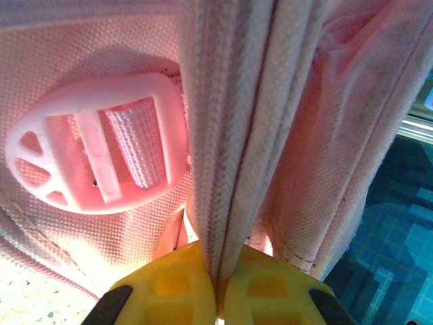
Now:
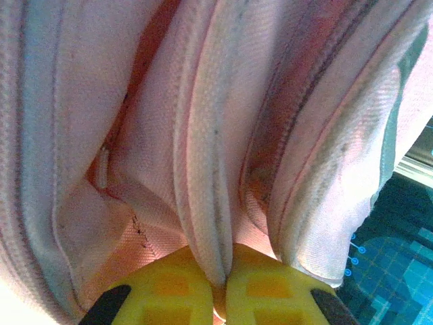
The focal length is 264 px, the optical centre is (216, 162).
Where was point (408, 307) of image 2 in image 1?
[413, 275]
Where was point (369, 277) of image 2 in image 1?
[368, 250]
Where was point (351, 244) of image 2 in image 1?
hidden
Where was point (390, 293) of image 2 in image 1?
[392, 263]
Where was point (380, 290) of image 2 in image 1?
[382, 261]
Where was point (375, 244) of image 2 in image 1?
[371, 212]
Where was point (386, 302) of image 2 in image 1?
[389, 273]
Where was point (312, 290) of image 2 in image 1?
on the gripper
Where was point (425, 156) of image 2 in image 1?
[417, 109]
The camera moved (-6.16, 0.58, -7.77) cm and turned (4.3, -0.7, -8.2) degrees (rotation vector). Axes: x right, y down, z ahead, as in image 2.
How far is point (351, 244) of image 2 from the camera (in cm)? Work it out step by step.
In image 1: hidden, so can't triangulate
Depth ≈ 74.3 cm
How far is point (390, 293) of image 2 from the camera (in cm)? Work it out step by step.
In image 1: (392, 263)
Lens distortion: small
With the camera's turn undone = (392, 263) rotated by (-4.3, 0.7, 8.2) degrees = (385, 313)
Shift in y = 313 - 293 = 20 px
Pixels from centre = 313 - 162 = 151 px
Depth = (focal length * move down - pixels from centre * move ahead) / shift = (264 * 0.58 - 151 * (-7.77)) / 20 = (153.12 - (-1173.27)) / 20 = 1326.39 / 20 = 66.3 cm
